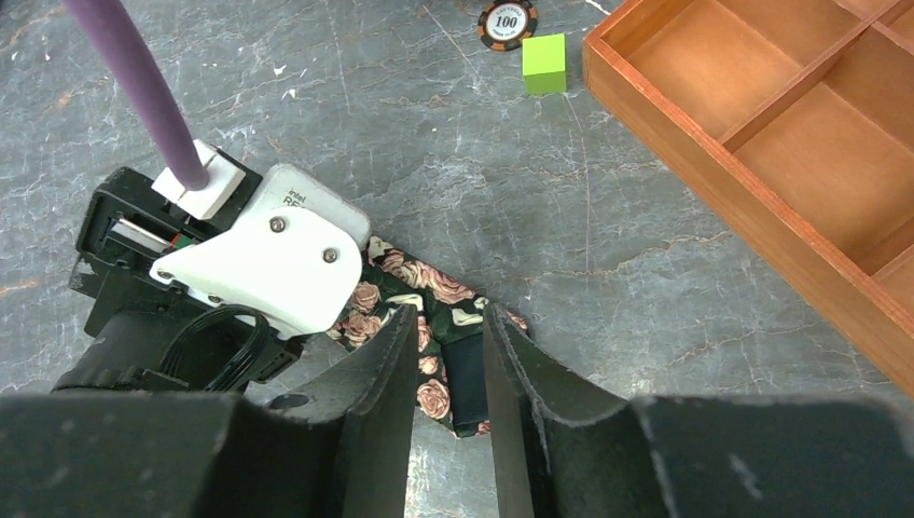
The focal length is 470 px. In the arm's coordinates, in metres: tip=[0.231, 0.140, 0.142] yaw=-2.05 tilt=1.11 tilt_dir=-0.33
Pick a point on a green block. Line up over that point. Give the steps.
Green block: at (541, 48)
Going straight down, the gripper lands at: (515, 333)
Gap right in the image ≈ 0.024 m
Gap up in the image ≈ 0.166 m
Image right, in the arm's axes = (cos(yaw), sin(yaw)) = (cos(-2.05), sin(-2.05)) = (-0.461, -0.887)
Image up, in the arm's axes = (-sin(yaw), cos(yaw)) = (0.887, -0.461)
Move = gap right × image right + gap up × image up = 0.024 × (-0.461, -0.887) + 0.166 × (0.887, -0.461) = (0.136, -0.098) m
New position = tip + move = (0.231, 0.140) + (0.136, -0.098) = (0.367, 0.042) m
Length of the move = √(0.136² + (-0.098)²) = 0.168 m
Lined up already (within 0.02 m)? 0.168 ≥ 0.02, so no
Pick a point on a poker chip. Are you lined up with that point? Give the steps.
Poker chip: at (506, 32)
Going straight down, the gripper lands at: (515, 333)
Gap right in the image ≈ 0.000 m
Gap up in the image ≈ 0.196 m
Image right, in the arm's axes = (cos(yaw), sin(yaw)) = (cos(-2.05), sin(-2.05)) = (-0.461, -0.887)
Image up, in the arm's axes = (-sin(yaw), cos(yaw)) = (0.887, -0.461)
Move = gap right × image right + gap up × image up = 0.000 × (-0.461, -0.887) + 0.196 × (0.887, -0.461) = (0.174, -0.090) m
New position = tip + move = (0.231, 0.140) + (0.174, -0.090) = (0.405, 0.050) m
Length of the move = √(0.174² + (-0.090)²) = 0.196 m
Lined up (within 0.02 m)? 0.196 ≥ 0.02, so no
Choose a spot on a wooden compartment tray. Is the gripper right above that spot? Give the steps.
Wooden compartment tray: at (706, 89)
Going straight down, the gripper lands at: (515, 333)
Gap right in the image ≈ 0.115 m
Gap up in the image ≈ 0.137 m
Image right, in the arm's axes = (cos(yaw), sin(yaw)) = (cos(-2.05), sin(-2.05)) = (-0.461, -0.887)
Image up, in the arm's axes = (-sin(yaw), cos(yaw)) = (0.887, -0.461)
Move = gap right × image right + gap up × image up = 0.115 × (-0.461, -0.887) + 0.137 × (0.887, -0.461) = (0.069, -0.165) m
New position = tip + move = (0.231, 0.140) + (0.069, -0.165) = (0.300, -0.025) m
Length of the move = √(0.069² + (-0.165)²) = 0.179 m
Lined up (within 0.02 m)? 0.179 ≥ 0.02, so no
